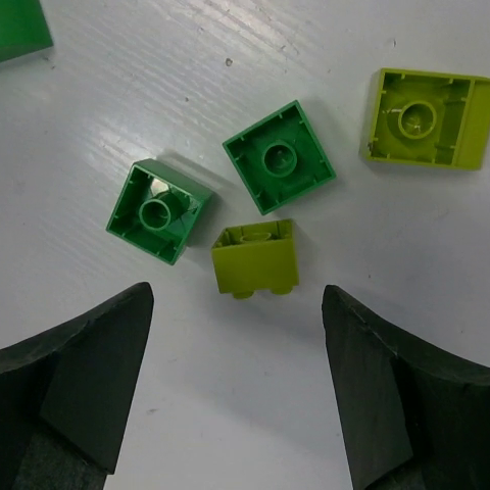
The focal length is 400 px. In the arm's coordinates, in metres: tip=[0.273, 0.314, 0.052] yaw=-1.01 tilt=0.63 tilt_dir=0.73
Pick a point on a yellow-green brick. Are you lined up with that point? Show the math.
Yellow-green brick: pixel (256, 258)
Spot straight below the gripper: (238, 285)
Gap right in the picture: about 0.007 m
Gap up in the picture: about 0.011 m
Picture right, in the arm's axes = (cos(yaw), sin(yaw)) = (cos(-1.01), sin(-1.01)) = (0.532, -0.847)
Picture up, in the arm's axes = (-sin(yaw), cos(yaw)) = (0.847, 0.532)
Move = gap right * picture right + gap up * picture up = 0.007 * (0.532, -0.847) + 0.011 * (0.847, 0.532) = (0.013, 0.000) m
Goal = tip + move = (0.273, 0.314) + (0.013, 0.000) = (0.286, 0.314) m
Length of the move = sqrt(0.013^2 + 0.000^2) = 0.013 m
Lined up (within 0.02 m)? 0.013 < 0.02, so yes
